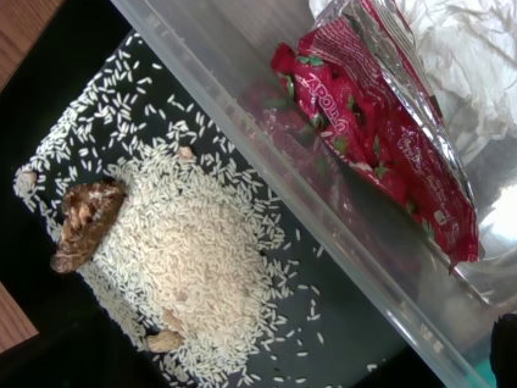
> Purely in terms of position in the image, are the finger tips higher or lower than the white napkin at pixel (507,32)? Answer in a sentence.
In the image, the finger tips appear lower than the white napkin at pixel (507,32).
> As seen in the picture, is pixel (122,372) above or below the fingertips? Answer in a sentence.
In the picture, pixel (122,372) is below the fingertips.
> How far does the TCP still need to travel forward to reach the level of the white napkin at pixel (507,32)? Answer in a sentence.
In the gripper's forward direction, the gap from the tips to the white napkin at pixel (507,32) measures 10.5 centimeters.
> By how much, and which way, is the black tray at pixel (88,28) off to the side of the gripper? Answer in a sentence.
The left-right offset of the black tray at pixel (88,28) with respect to the end effector is 12.4 centimeters left.
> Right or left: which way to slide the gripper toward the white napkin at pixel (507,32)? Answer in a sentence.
Relative to my fingers, the white napkin at pixel (507,32) is on my right.
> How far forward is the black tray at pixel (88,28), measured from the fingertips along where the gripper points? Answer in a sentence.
The approach depth from the fingertips to the black tray at pixel (88,28) is about 17.3 centimeters.
